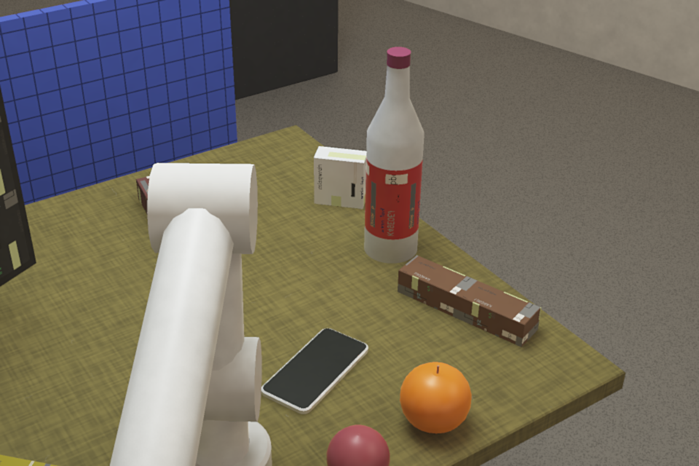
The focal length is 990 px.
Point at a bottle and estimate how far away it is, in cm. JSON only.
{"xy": [394, 168], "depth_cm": 129.3}
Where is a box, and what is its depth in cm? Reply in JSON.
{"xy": [340, 177], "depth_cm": 147.0}
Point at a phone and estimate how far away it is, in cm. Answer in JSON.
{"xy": [314, 370], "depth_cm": 117.9}
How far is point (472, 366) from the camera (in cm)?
120.1
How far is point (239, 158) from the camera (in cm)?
161.9
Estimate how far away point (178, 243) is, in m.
0.852
